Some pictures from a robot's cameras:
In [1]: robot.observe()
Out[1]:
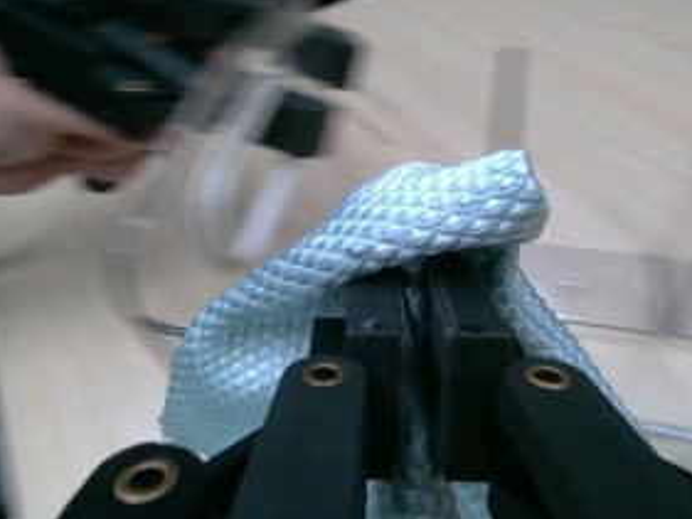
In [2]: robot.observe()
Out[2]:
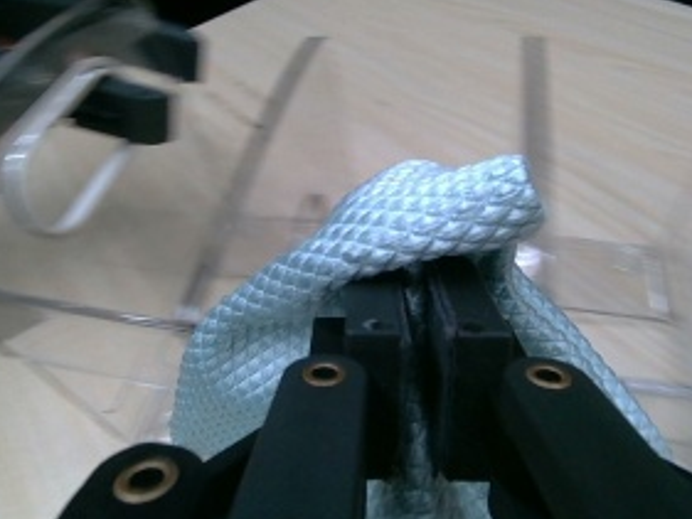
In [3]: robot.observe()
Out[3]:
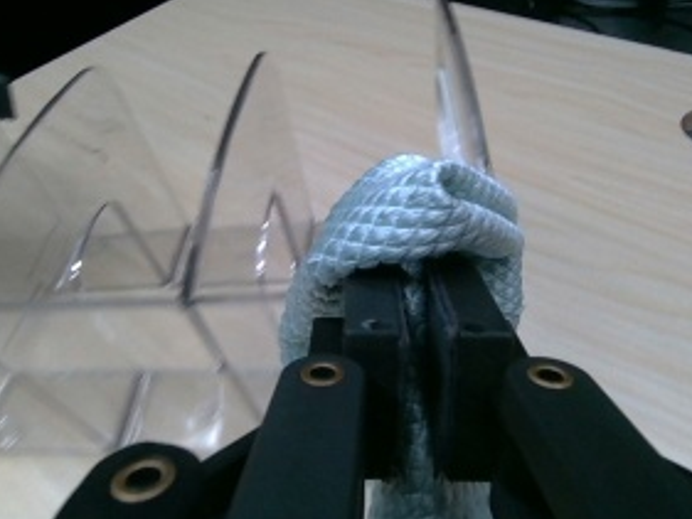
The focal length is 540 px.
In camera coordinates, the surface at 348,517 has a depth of 1.9in.
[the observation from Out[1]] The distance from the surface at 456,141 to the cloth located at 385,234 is 11.0in.
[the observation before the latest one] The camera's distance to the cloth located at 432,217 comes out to 3.5in.
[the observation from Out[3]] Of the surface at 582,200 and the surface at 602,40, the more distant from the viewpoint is the surface at 602,40.
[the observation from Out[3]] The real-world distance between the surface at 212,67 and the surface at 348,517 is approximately 19.4in.
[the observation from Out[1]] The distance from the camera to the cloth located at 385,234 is 3.5in.
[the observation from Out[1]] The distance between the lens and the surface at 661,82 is 14.3in.
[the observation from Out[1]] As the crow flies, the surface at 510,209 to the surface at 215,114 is 5.1in.
